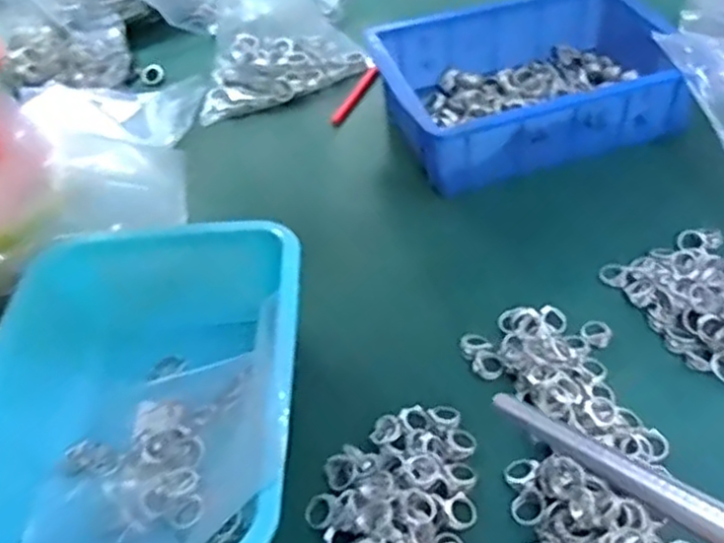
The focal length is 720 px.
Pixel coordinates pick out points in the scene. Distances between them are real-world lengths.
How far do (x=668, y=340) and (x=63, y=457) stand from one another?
0.426m

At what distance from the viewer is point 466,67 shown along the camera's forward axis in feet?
2.572

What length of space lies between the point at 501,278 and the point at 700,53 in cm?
27.7

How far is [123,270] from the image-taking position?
561 millimetres

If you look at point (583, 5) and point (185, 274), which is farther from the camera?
point (583, 5)

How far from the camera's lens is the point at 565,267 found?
0.597m

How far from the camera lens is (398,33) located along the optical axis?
743 mm

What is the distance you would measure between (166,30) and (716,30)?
0.657 metres

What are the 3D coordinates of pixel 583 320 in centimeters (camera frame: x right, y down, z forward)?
(17.3, 3.8, 54.3)

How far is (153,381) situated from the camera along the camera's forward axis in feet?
1.812

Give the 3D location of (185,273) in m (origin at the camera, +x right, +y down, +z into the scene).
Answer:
(-0.130, 0.000, 0.568)

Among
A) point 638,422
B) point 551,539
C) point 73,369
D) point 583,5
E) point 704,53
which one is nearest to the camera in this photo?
point 551,539

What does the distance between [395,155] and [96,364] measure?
341mm

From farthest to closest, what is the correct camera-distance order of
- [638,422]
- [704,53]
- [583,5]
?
[583,5] → [704,53] → [638,422]

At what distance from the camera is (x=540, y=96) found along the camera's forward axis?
67.1cm

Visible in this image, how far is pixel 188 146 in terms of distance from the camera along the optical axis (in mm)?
779

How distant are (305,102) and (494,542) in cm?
51.9

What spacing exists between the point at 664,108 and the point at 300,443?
0.451m

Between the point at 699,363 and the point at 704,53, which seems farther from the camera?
the point at 704,53

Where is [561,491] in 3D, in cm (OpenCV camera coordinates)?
(12.5, 13.5, 44.0)

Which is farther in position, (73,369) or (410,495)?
(73,369)

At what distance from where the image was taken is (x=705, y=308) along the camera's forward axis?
51.4 centimetres

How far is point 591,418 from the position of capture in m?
0.459
